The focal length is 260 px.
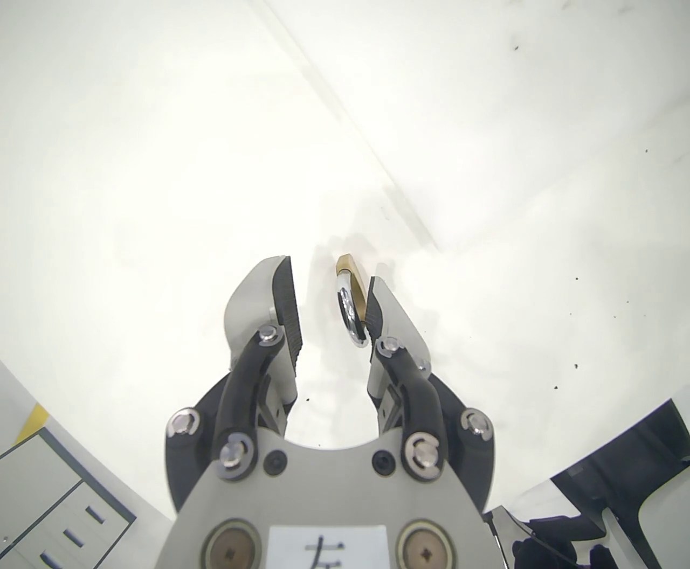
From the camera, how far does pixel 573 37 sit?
12.3 centimetres

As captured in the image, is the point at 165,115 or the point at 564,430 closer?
the point at 165,115

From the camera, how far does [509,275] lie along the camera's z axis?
0.534ft

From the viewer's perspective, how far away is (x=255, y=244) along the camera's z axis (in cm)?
17.1

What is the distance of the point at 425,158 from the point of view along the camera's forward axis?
0.486 feet

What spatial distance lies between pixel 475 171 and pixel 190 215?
0.593ft

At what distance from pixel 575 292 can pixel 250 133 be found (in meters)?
0.23

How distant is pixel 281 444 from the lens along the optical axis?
0.06 metres

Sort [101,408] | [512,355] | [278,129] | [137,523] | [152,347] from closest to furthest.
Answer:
[278,129]
[512,355]
[152,347]
[101,408]
[137,523]

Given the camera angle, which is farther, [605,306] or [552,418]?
[552,418]

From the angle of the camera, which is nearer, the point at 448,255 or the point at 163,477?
the point at 448,255

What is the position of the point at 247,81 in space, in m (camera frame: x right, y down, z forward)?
(-0.052, -0.119, 0.145)

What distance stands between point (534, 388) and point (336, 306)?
158 millimetres

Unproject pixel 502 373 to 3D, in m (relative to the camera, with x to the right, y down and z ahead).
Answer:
(0.119, 0.063, 0.181)

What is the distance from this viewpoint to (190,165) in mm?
161

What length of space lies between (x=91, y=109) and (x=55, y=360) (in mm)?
212

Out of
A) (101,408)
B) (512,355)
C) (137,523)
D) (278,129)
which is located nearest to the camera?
(278,129)

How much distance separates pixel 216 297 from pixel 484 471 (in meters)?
0.18

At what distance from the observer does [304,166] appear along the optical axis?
0.15 metres

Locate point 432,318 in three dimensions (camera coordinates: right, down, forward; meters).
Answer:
(0.065, 0.022, 0.174)

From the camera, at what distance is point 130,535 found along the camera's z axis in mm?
1359

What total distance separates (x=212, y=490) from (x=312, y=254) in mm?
132

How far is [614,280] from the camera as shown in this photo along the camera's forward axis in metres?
0.16
